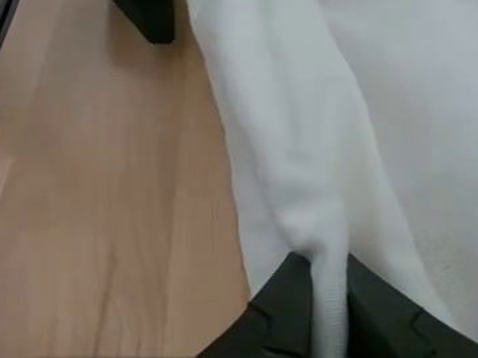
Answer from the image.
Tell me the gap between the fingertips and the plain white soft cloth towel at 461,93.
Roughly 6 centimetres.
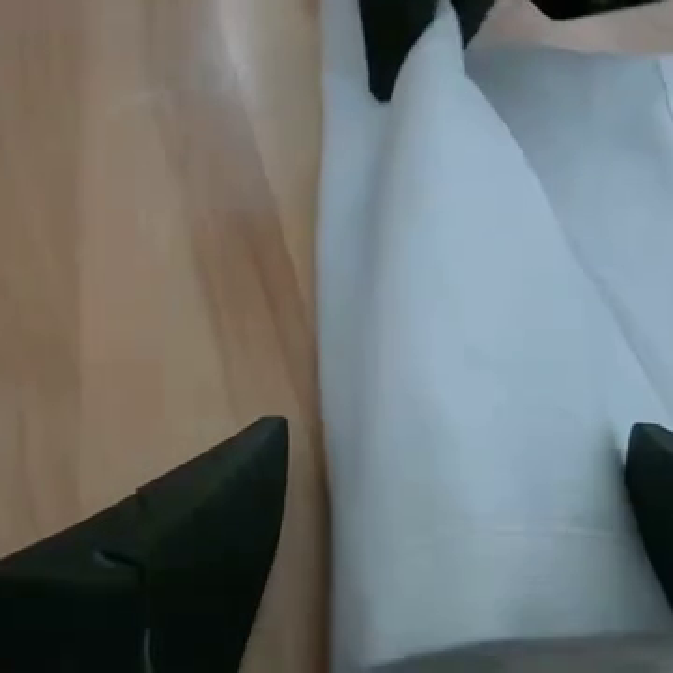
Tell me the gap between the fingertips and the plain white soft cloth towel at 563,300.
Roughly 4 centimetres.
